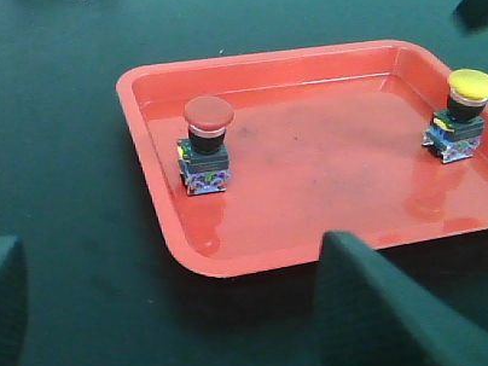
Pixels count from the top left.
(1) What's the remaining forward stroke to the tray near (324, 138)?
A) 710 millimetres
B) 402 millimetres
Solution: B) 402 millimetres
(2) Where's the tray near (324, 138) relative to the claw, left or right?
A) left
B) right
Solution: B) right
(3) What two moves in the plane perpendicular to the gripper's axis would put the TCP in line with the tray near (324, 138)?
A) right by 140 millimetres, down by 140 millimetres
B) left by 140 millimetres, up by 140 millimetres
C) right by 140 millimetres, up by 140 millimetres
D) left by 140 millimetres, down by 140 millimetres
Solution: A) right by 140 millimetres, down by 140 millimetres
